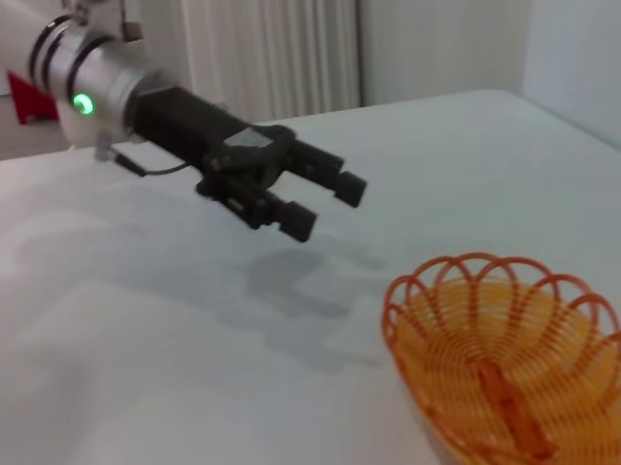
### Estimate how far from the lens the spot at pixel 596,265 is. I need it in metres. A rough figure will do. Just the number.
0.53

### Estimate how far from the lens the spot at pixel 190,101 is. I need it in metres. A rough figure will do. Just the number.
0.49

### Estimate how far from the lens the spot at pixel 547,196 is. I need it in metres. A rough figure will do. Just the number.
0.63

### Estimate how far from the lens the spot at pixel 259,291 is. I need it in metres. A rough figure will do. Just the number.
0.53

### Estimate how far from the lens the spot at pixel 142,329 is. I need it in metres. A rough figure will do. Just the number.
0.50

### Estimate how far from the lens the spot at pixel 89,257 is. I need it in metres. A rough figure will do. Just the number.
0.59

